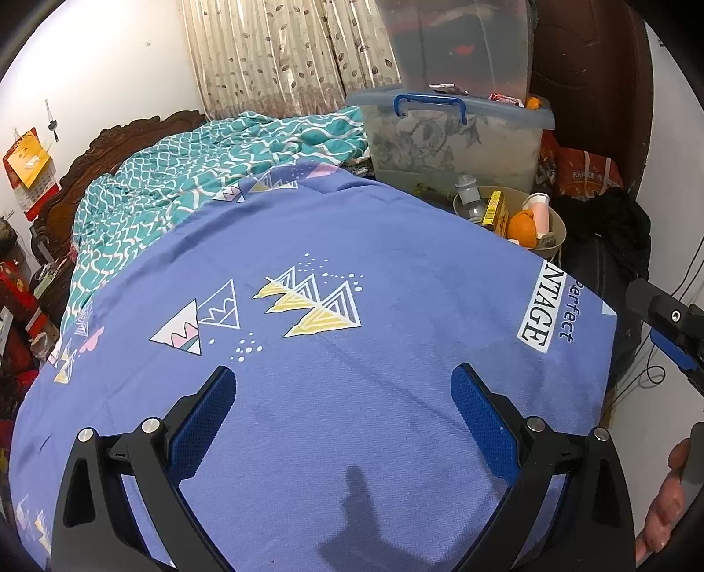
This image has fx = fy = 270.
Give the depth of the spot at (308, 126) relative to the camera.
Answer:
32.4 in
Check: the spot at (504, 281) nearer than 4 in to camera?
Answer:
nope
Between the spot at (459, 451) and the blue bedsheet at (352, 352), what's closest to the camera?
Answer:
the spot at (459, 451)
